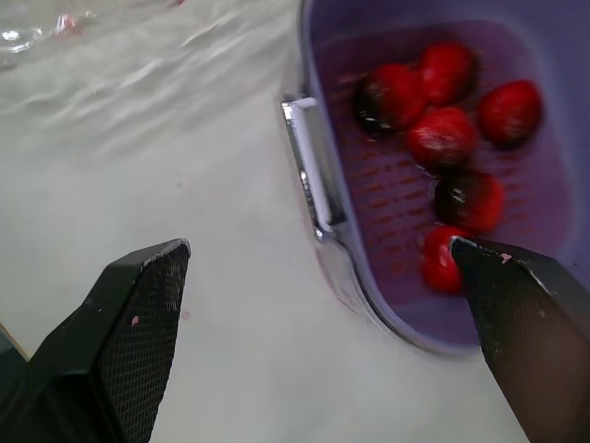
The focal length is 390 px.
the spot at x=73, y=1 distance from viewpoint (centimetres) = 17
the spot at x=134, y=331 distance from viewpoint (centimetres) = 7
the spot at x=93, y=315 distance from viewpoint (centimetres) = 6
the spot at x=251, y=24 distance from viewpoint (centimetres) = 18
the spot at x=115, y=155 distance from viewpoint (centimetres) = 17
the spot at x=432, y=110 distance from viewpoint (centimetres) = 18
